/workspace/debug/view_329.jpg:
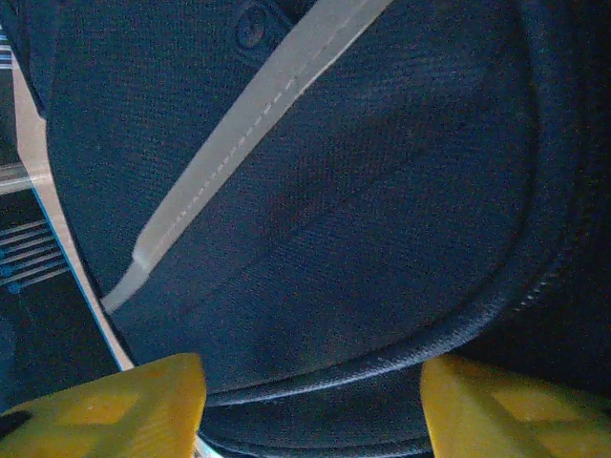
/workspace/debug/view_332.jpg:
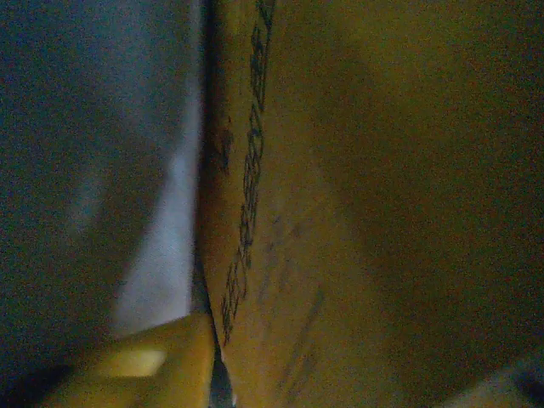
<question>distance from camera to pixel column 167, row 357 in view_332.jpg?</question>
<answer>6.8 cm</answer>
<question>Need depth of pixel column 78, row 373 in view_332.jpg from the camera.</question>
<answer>6.1 cm</answer>
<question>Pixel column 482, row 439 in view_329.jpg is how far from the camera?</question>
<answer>6.2 cm</answer>
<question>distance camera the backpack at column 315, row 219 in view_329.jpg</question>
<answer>9.3 cm</answer>
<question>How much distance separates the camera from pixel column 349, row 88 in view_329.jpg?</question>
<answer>7.8 cm</answer>
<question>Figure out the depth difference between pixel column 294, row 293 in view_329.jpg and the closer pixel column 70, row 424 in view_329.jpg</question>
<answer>4.2 cm</answer>
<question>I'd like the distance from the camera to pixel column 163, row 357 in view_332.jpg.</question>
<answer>6.9 cm</answer>
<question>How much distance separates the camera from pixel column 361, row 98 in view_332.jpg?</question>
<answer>5.2 cm</answer>
